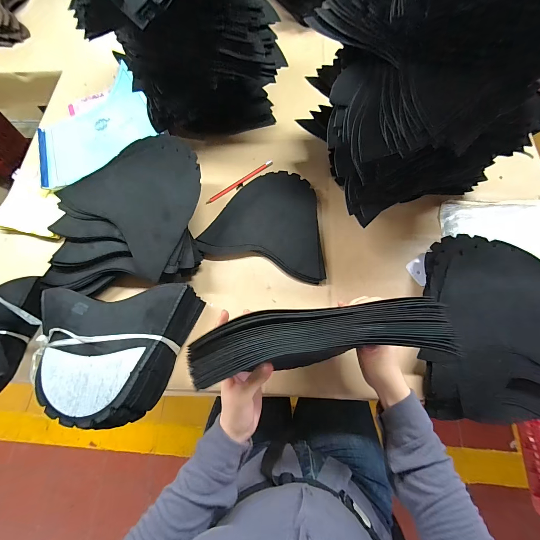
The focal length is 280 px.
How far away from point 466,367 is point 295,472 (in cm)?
30.6

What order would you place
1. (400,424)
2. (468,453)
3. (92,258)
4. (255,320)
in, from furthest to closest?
(468,453) → (92,258) → (400,424) → (255,320)

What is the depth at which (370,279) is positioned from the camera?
52.1cm

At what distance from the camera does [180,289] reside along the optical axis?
1.534 feet

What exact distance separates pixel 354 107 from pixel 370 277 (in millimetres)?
289

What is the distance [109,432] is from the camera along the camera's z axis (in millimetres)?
1127

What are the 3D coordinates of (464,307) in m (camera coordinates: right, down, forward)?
(0.309, 0.059, 0.436)

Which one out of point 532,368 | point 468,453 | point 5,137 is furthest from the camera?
point 5,137

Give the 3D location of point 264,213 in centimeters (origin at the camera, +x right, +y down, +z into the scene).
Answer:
(-1.2, -11.6, 56.2)

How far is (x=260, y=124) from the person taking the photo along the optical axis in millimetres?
663

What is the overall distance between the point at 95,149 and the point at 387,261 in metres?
0.681

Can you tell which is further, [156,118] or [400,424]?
[156,118]

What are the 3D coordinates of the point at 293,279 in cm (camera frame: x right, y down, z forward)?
(4.5, 1.8, 52.9)

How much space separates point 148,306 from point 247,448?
26.5 cm

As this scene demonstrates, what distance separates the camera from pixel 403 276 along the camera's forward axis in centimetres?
51.8

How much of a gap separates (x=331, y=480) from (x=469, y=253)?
0.429m

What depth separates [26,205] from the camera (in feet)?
1.962

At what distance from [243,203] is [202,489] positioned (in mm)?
470

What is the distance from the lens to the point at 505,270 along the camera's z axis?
0.438 meters

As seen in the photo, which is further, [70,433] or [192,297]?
[70,433]

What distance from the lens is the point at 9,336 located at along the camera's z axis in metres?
0.470

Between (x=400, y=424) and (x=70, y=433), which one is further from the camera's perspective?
(x=70, y=433)

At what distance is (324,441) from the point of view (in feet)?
1.777
